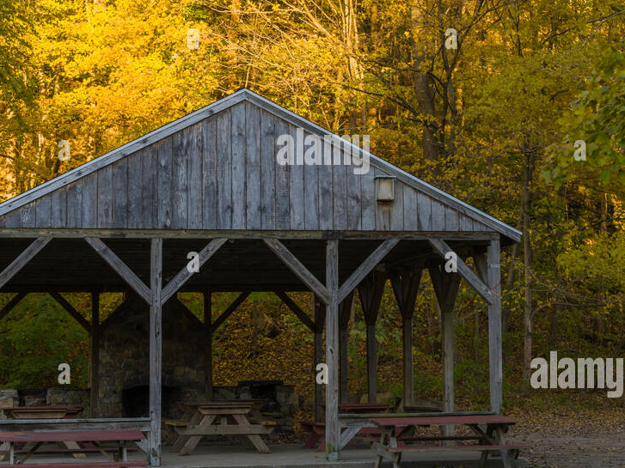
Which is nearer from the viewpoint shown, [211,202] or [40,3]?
[211,202]

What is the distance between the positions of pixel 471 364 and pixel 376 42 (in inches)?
346

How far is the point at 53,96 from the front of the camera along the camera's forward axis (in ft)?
81.9

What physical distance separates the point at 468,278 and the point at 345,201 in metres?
2.02

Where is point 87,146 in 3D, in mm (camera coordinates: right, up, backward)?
(-5137, 2002, -24617)

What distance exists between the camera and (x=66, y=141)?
79.4 ft

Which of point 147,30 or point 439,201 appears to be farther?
point 147,30

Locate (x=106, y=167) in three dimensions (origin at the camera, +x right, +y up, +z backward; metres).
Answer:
(-2.65, 0.85, -13.85)

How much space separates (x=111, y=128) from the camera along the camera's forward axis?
2436cm

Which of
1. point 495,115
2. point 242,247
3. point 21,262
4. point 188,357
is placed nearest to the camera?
point 21,262

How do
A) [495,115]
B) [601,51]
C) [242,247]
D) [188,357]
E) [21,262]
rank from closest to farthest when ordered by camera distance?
[601,51]
[21,262]
[242,247]
[188,357]
[495,115]

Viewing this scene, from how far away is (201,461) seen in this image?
48.9 ft

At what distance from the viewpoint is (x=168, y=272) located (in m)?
19.3

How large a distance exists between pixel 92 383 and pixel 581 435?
8974 millimetres

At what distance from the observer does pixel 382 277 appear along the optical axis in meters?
19.1

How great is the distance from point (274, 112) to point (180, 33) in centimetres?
1234

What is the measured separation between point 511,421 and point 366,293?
20.2 ft

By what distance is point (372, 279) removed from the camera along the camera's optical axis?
19319 millimetres

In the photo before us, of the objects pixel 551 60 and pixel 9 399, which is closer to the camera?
pixel 9 399

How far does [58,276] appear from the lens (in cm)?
1912

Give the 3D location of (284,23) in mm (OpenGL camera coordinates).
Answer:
(-744, 5520, -28108)

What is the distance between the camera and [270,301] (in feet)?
89.2

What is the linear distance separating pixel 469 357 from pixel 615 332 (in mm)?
4809
